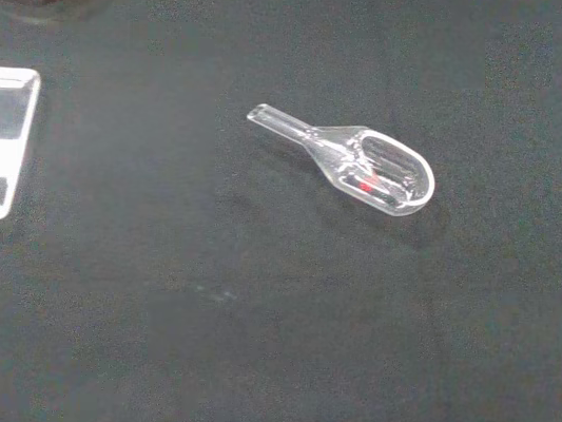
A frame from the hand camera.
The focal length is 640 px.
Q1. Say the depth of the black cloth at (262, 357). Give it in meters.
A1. approx. 0.291 meters

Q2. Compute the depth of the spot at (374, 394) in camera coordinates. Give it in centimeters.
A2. approx. 28.8 centimeters

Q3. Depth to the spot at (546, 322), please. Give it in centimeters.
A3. approx. 31.8 centimeters

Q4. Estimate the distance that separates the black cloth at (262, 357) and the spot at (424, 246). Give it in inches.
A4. approx. 4.1 inches

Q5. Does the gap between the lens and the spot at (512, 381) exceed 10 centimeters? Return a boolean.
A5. true

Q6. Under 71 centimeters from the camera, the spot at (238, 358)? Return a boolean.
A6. true

